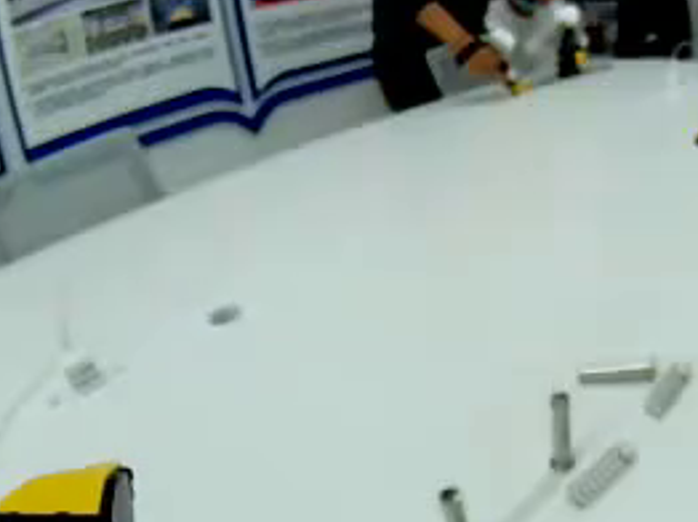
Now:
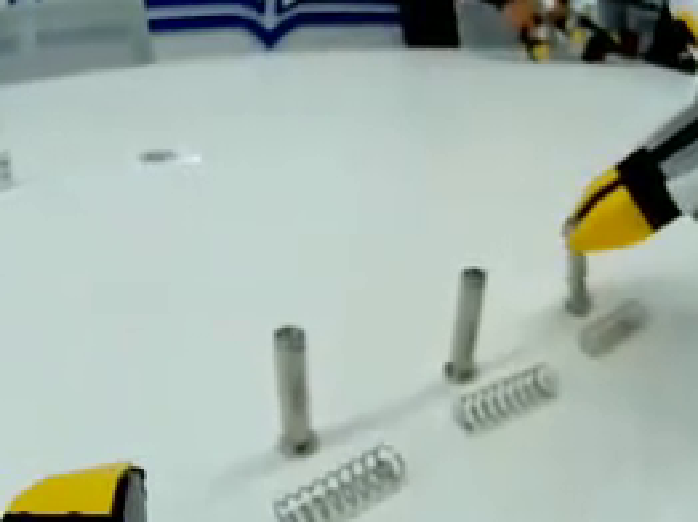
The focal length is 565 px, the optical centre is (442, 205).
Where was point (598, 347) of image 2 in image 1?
[660, 408]
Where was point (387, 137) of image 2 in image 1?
[419, 237]
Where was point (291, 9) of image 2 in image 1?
[267, 91]
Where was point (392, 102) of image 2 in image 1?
[408, 191]
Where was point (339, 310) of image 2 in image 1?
[454, 435]
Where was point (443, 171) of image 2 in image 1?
[482, 263]
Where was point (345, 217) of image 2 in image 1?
[418, 340]
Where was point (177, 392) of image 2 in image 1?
out of view
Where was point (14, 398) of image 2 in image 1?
out of view
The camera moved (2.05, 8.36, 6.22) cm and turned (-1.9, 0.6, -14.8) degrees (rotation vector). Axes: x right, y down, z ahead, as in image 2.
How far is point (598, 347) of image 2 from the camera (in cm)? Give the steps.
Same point in image 1: (660, 408)
Lens distortion: too large to triangulate
Depth by eye ≈ 30.1 cm
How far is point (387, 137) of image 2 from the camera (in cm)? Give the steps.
Same point in image 1: (419, 237)
Lens distortion: small
Without the rotation = (419, 237) rotated by (1.9, -0.6, 14.8) degrees = (408, 211)
Disparity in y = 211 - 137 = 74 px
Pixels from centre = 211 - 205 = 6 px
Depth = (focal length * move down - pixels from centre * move ahead) / disparity = (565 * 8.36 - 6 * 6.22) / 74 = (4723.4 - 37.32) / 74 = 4686.08 / 74 = 63.3 cm
